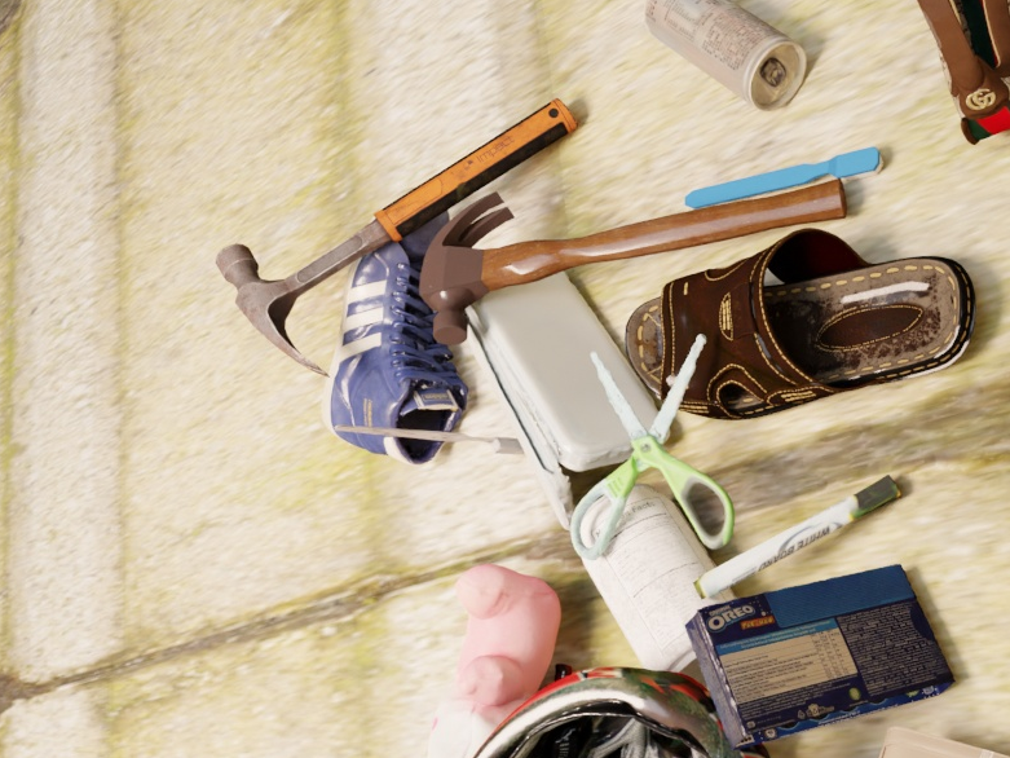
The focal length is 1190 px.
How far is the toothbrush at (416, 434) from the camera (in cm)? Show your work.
Edges: (334, 428), (521, 447)
Real span across the line of sight ≈ 14.3 cm
Span in pixels = √((521 - 334)² + (447 - 428)²) = 188 px
Depth = focal length × real span / span in pixels = 1190 × 14.3 / 188 = 90.5 cm
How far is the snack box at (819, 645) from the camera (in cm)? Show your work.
Edges: (704, 681), (928, 620)
Real span across the line of sight ≈ 13.9 cm
Span in pixels = √((928 - 704)² + (681 - 620)²) = 232 px
Depth = focal length × real span / span in pixels = 1190 × 13.9 / 232 = 71.3 cm
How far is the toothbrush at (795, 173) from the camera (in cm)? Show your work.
Edges: (686, 205), (881, 157)
Real span across the line of sight ≈ 14.5 cm
Span in pixels = √((881 - 686)² + (205 - 157)²) = 201 px
Depth = focal length × real span / span in pixels = 1190 × 14.5 / 201 = 85.8 cm
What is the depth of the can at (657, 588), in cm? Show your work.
Edges: (599, 501), (693, 662)
Real span across the line of sight ≈ 12.9 cm
Span in pixels = √((693 - 599)² + (662 - 501)²) = 186 px
Depth = focal length × real span / span in pixels = 1190 × 12.9 / 186 = 82.5 cm
